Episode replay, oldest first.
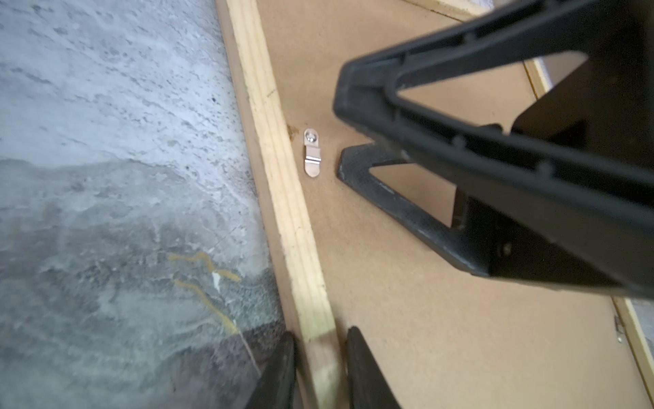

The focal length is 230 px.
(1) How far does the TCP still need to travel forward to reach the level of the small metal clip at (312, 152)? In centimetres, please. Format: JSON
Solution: {"result_cm": 5.4}
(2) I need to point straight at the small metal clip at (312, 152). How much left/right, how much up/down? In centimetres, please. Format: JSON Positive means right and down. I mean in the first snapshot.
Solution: {"right_cm": -0.3, "down_cm": -6.0}
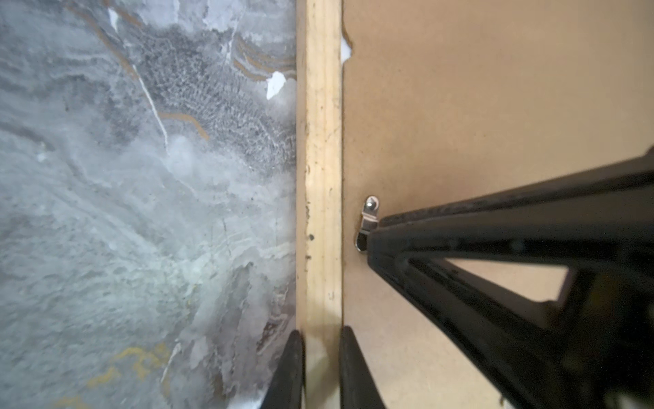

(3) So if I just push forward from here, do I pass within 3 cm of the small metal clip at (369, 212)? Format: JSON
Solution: {"result": false}
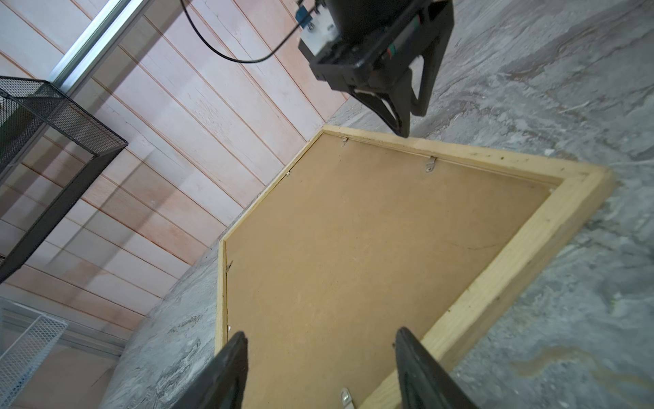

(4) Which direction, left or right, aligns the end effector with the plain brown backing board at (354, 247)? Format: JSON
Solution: {"result": "right"}
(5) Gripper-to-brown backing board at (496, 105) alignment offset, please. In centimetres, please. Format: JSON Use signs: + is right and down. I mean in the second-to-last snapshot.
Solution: {"right_cm": 10.1, "down_cm": -7.9}
